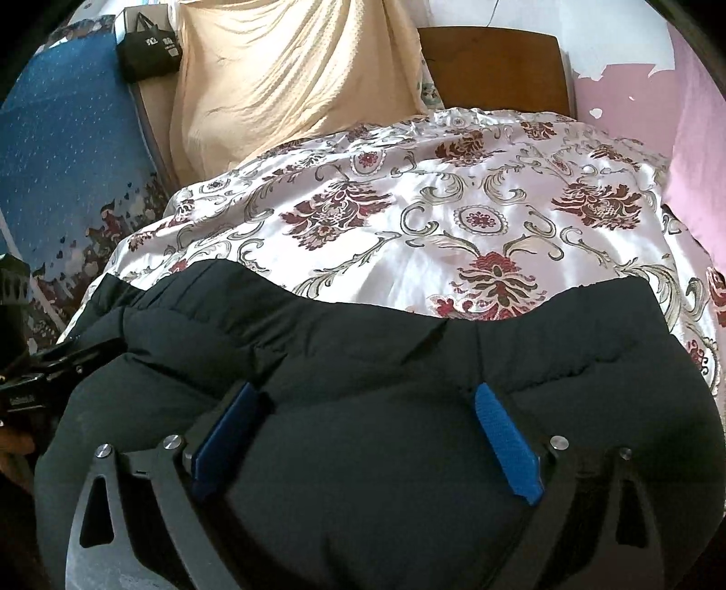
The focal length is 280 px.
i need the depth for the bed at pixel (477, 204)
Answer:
31.0 cm
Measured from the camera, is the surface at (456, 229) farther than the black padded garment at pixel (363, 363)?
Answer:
yes
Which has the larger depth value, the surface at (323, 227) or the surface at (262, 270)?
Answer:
the surface at (323, 227)
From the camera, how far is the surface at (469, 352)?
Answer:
12.7 cm
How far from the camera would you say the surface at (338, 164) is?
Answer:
46.1 cm
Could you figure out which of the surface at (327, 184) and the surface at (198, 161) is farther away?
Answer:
the surface at (198, 161)
